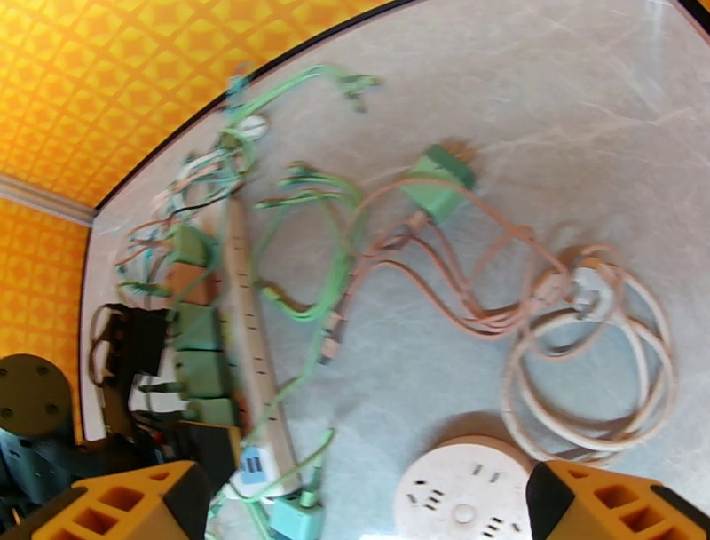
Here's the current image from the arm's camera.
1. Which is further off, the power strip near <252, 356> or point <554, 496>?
the power strip near <252, 356>
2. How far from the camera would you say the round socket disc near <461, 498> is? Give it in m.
Its depth is about 0.209m.
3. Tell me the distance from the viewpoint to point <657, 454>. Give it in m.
Roughly 0.175m from the viewpoint.
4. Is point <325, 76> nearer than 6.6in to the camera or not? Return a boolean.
false
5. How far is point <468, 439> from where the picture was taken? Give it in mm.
About 229mm.
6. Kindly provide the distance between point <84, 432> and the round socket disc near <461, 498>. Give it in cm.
approx 74.5cm
